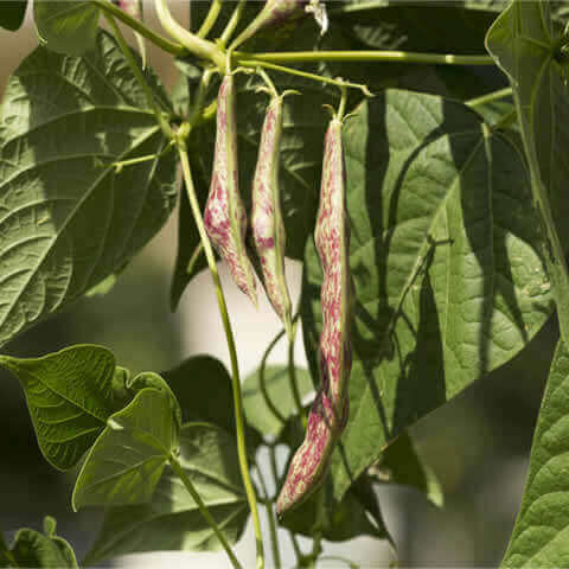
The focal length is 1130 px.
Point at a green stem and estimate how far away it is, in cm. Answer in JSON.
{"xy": [370, 57], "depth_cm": 40.4}
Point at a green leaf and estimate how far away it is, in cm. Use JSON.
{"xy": [426, 264], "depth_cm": 40.4}
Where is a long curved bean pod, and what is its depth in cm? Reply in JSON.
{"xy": [330, 334], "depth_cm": 34.5}
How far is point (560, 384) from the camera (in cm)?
37.6
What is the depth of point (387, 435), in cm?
39.0
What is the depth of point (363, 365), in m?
0.398
